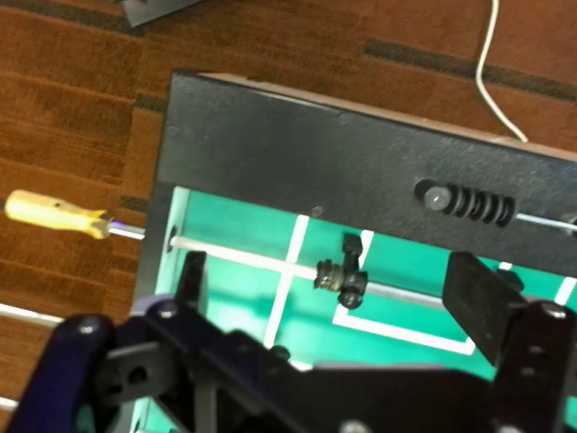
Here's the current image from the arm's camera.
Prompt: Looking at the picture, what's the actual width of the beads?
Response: Just about 2.9 centimetres.

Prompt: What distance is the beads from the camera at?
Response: Roughly 44.2 centimetres from the viewpoint.

